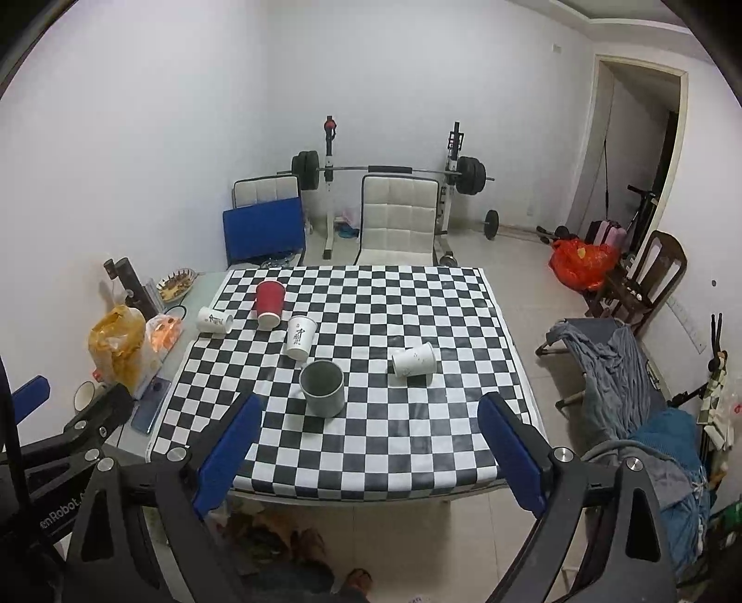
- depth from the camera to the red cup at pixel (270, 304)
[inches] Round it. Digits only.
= 29
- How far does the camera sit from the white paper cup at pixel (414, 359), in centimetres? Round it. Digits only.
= 63
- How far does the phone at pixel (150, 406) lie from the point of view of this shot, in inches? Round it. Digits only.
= 22
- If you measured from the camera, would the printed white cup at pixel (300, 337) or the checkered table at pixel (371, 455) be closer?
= checkered table
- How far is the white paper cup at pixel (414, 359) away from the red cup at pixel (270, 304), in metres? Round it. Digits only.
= 0.40
